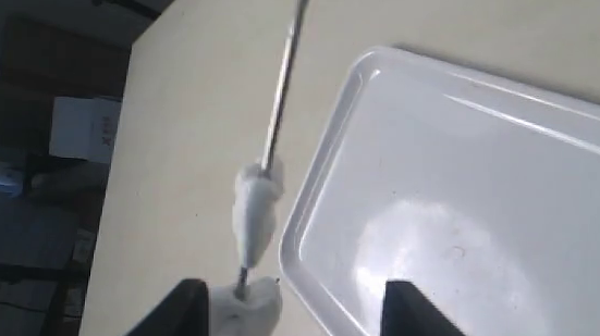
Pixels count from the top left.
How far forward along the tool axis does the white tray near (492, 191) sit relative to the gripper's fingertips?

16.6 cm ahead.

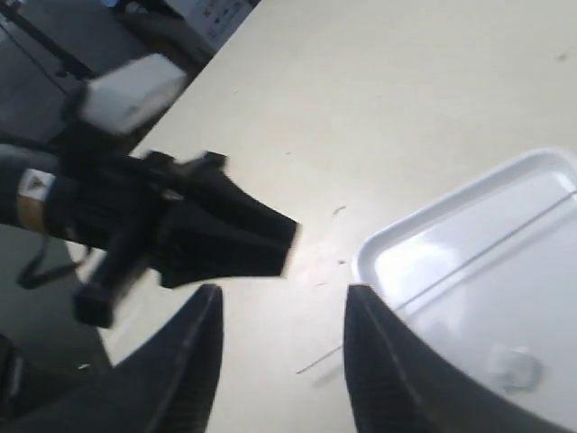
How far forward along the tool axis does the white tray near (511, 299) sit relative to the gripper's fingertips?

17.4 cm ahead.

